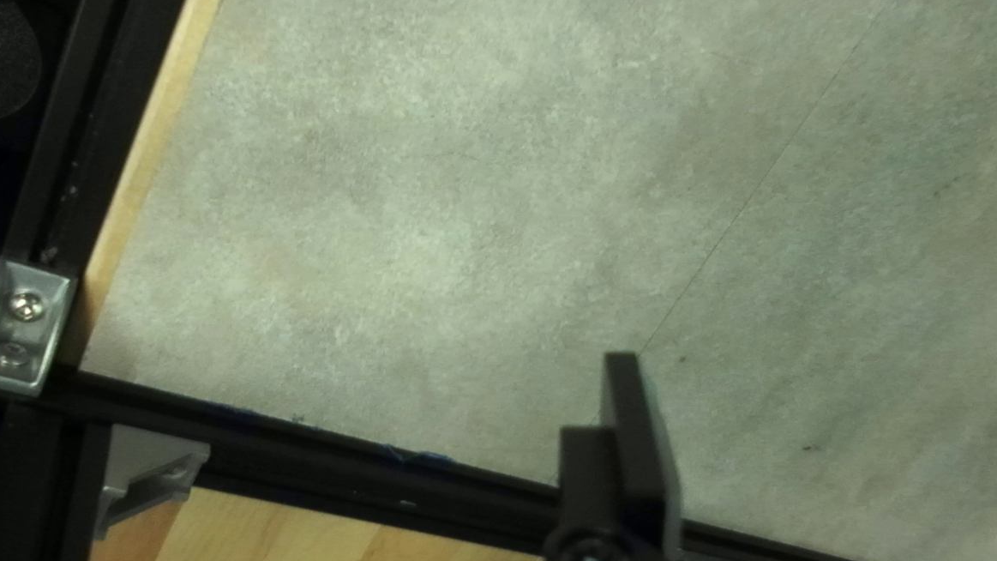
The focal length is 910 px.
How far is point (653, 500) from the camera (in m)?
0.110
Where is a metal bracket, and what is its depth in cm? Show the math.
Location: (29, 292)
Opposite edges: (0, 389), (38, 268)
Span in pixels = sqrt((38 - 0)^2 + (389 - 268)^2) = 127 px
Physical span ≈ 3.4 cm
Distance = focal length * physical span / span in pixels = 910 * 3.4 / 127 = 24.4 cm
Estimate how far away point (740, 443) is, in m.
0.370
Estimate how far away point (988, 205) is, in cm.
32.9
